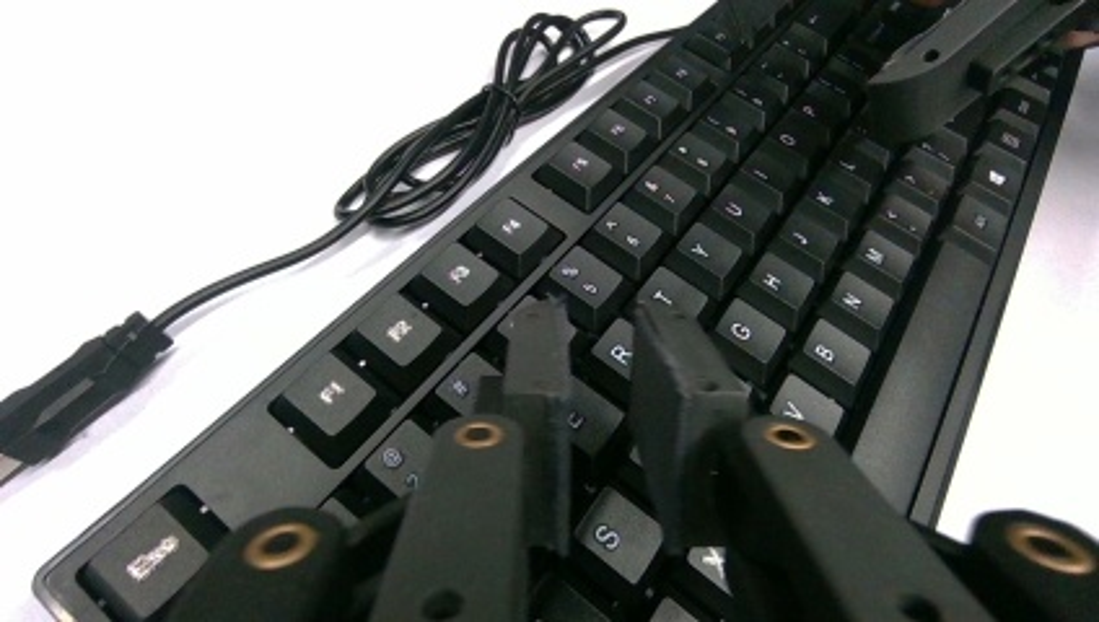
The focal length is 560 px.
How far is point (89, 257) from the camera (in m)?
0.14
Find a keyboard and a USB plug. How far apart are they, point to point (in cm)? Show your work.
Keyboard: pixel (719, 200), depth ≈ 15.2 cm
USB plug: pixel (47, 410), depth ≈ 11.4 cm
Difference in the image plane ≈ 15.7 cm
Depth difference = 15.2 − 11.4 = 3.8 cm
Distance = √(difference in the image plane² + depth difference²) = √(15.7² + 3.8²) = 16.2 cm
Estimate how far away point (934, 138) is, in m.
0.18
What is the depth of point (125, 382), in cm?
12.3
